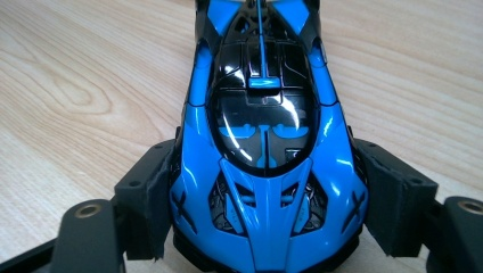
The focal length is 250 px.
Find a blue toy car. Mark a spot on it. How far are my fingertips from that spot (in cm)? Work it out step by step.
Where the fingertips would meet: pixel (260, 150), depth: about 11.2 cm
Blue toy car: pixel (269, 198), depth: about 6.7 cm
Forward = object depth - fingertip depth = 6.7 - 11.2 = -4.5 cm
Right of the fingertips: about -0.1 cm
Down from the fingertips: about 1.0 cm
Distance = sqrt(forward^2 + right^2 + down^2) = sqrt((-4.5)^2 + (-0.1)^2 + 1.0^2) = 4.6 cm
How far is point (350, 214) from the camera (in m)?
0.067
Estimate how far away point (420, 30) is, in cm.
16.8
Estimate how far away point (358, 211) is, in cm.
6.8
